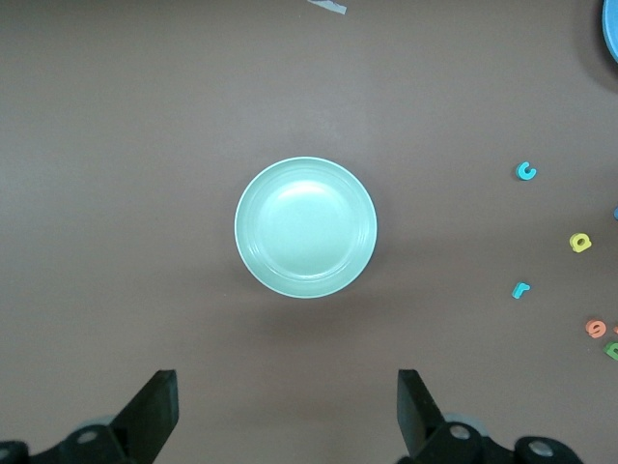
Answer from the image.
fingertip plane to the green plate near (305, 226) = 14.8 inches
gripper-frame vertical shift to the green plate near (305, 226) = up 1.7 inches
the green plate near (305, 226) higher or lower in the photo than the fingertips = higher
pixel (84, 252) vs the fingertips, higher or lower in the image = higher
